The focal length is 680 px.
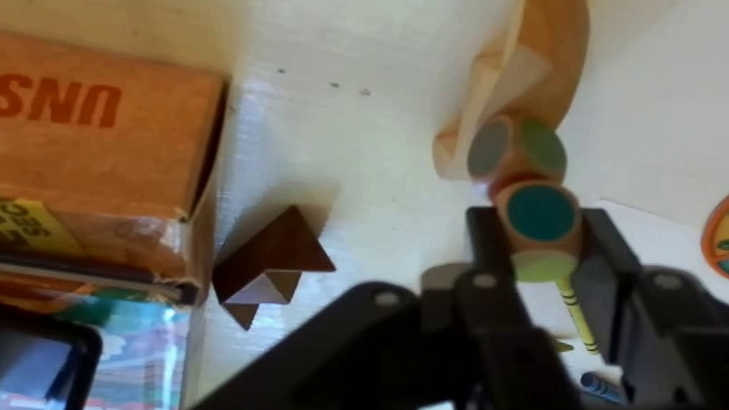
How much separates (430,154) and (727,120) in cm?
9.4

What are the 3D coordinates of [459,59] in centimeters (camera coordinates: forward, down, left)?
(19.0, -4.1, -2.7)

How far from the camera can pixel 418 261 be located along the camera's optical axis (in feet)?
0.914

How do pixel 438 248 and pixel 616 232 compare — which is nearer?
pixel 616 232

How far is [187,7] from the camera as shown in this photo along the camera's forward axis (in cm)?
18.0

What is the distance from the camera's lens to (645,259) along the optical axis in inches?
10.53

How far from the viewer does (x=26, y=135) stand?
168 mm

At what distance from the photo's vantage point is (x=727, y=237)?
0.813ft

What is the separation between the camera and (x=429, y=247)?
0.269m

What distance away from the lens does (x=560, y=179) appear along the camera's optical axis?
16.7 cm

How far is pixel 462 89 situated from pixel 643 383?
4.14 inches

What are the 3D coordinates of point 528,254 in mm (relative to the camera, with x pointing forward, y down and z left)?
(153, 11, -38)

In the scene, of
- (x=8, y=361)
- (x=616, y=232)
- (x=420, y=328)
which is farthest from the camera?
(x=8, y=361)

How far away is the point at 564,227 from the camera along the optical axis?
0.506ft

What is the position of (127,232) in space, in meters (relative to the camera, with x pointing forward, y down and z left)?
(0.173, 0.007, 0.059)

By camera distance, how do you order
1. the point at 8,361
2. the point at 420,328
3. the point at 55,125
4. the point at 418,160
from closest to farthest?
the point at 420,328 < the point at 55,125 < the point at 8,361 < the point at 418,160

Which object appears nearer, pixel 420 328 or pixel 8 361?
pixel 420 328

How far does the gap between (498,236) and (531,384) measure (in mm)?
60

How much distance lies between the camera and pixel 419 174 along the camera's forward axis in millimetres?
232

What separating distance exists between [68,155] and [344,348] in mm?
97

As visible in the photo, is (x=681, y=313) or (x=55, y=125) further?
(x=55, y=125)

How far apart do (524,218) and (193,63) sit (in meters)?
0.104

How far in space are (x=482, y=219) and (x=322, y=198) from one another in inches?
3.95
